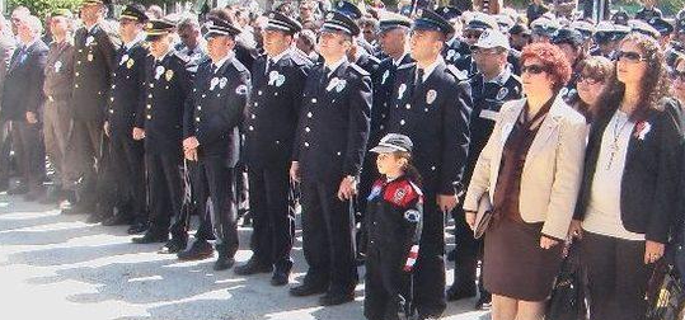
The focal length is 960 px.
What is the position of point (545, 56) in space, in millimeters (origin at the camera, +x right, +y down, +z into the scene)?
(1114, -568, 5251)

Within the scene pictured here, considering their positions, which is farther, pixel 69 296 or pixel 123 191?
pixel 123 191

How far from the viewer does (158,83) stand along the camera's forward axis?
28.3 ft

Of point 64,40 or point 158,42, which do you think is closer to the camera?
point 158,42

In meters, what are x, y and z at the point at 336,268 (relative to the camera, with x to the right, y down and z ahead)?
(-0.05, 0.81, 7.16)

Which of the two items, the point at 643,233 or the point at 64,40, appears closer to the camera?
the point at 643,233

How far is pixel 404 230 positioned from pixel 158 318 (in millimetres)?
1921

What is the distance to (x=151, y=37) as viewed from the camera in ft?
28.3

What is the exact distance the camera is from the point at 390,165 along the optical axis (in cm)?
618

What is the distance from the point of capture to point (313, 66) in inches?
295

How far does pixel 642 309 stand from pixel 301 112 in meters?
3.11

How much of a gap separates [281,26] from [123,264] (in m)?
2.49

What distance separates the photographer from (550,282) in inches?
211

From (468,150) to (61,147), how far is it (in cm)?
531

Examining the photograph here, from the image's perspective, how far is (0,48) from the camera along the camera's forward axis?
37.0 ft

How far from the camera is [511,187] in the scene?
5.33 metres

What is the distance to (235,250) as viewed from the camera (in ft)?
26.9

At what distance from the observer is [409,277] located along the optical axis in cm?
635

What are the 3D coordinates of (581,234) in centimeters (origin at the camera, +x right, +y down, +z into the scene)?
(132, 41, 530)

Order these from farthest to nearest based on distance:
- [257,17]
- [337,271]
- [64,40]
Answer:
[257,17]
[64,40]
[337,271]

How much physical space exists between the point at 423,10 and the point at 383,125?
1228 millimetres

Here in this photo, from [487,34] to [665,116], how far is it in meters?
2.26

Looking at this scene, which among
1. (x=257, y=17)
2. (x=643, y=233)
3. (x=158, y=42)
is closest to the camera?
(x=643, y=233)
